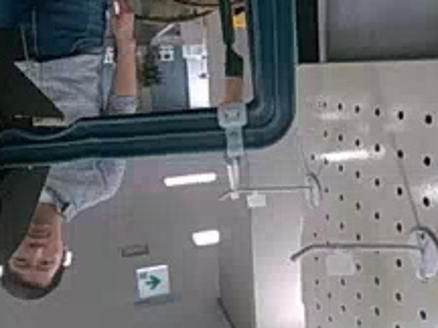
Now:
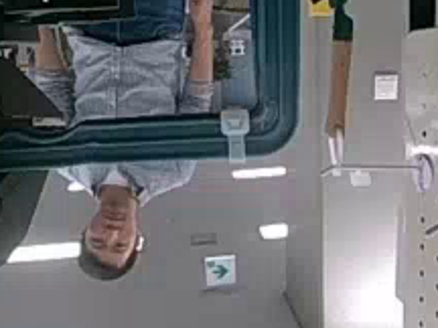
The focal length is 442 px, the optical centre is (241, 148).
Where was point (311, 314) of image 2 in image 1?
[244, 319]
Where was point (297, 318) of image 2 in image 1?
[231, 323]
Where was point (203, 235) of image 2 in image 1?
[135, 246]
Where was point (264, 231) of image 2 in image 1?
[197, 239]
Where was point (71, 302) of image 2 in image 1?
out of view
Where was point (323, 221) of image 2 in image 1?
[252, 227]
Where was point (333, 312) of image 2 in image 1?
[266, 313]
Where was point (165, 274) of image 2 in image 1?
[96, 289]
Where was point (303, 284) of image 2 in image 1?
[236, 289]
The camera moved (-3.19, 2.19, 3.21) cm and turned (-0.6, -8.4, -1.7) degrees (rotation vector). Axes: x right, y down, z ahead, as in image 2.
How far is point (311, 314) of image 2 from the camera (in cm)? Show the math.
In image 1: (244, 319)
Lens distortion: small
With the camera's turn undone = (244, 319) rotated by (0.6, 8.4, 1.7) degrees = (304, 317)
Shift in x = 304 - 311 = -7 px, too small to triangulate
Depth: about 234.2 cm
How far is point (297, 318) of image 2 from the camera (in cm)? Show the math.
In image 1: (231, 323)
Lens distortion: small
With the camera's turn undone = (231, 323) rotated by (0.6, 8.4, 1.7) degrees = (291, 319)
Shift in x = 291 - 297 = -6 px, too small to triangulate
Depth: about 262.9 cm
